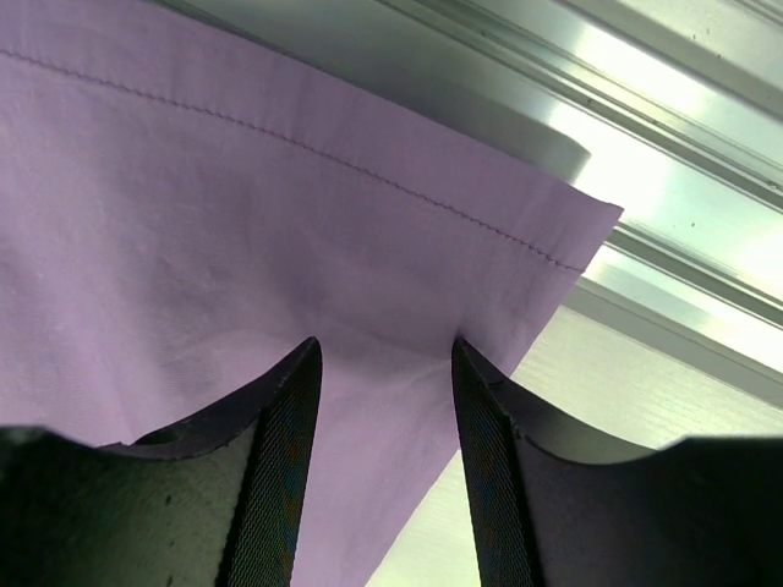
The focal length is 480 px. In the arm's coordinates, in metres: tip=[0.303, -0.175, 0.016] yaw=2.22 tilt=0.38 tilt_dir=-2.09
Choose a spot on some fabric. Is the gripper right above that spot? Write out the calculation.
Fabric: at (215, 204)
Spot straight below the gripper: (387, 340)
Gap right in the picture ≈ -0.052 m
Gap up in the picture ≈ 0.042 m
Picture right, in the arm's axes = (cos(yaw), sin(yaw)) = (cos(2.22), sin(2.22)) = (-0.605, 0.797)
Picture up, in the arm's axes = (-sin(yaw), cos(yaw)) = (-0.797, -0.605)
Move = gap right × picture right + gap up × picture up = -0.052 × (-0.605, 0.797) + 0.042 × (-0.797, -0.605) = (-0.002, -0.067) m
Target = tip + move = (0.303, -0.175) + (-0.002, -0.067) = (0.301, -0.242) m
Distance to move = √((-0.002)² + (-0.067)²) = 0.067 m
Lined up (within 0.02 m)? 0.067 ≥ 0.02, so no
